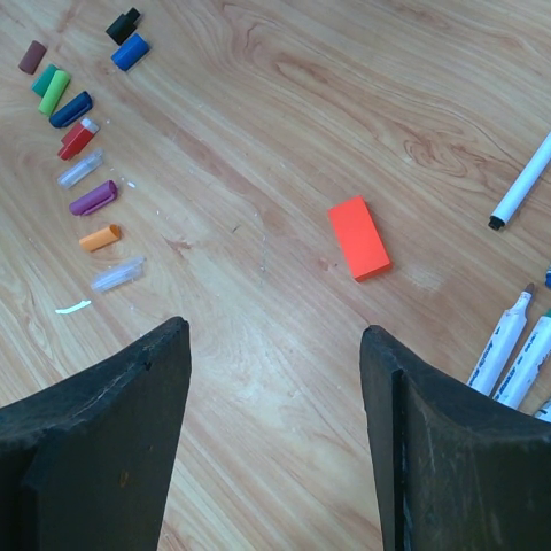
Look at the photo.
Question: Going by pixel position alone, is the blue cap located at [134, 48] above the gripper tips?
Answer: Yes.

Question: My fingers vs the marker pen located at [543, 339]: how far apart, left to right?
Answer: Estimate: 139 millimetres right.

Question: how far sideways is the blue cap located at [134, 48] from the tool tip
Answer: For the blue cap located at [134, 48]: 130 millimetres left.

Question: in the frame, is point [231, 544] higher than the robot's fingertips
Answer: No.

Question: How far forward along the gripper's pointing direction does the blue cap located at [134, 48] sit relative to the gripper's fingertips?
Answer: I'd say 330 millimetres.

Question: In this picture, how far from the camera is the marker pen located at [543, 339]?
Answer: Close to 262 millimetres.

